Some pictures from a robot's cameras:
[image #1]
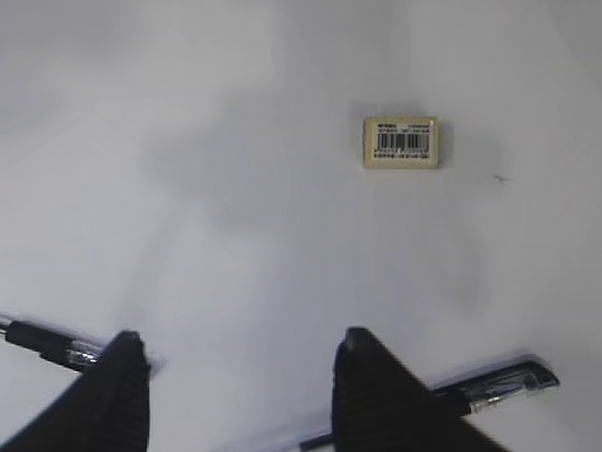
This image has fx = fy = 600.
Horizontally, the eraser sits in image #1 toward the right.
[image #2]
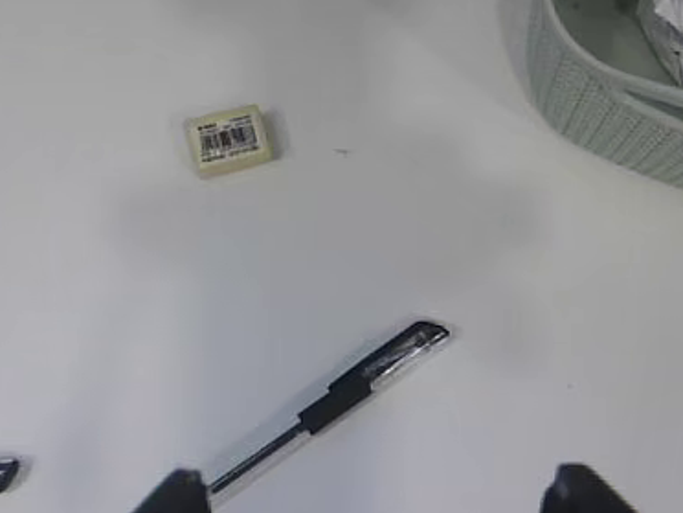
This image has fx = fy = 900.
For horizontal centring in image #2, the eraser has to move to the right.
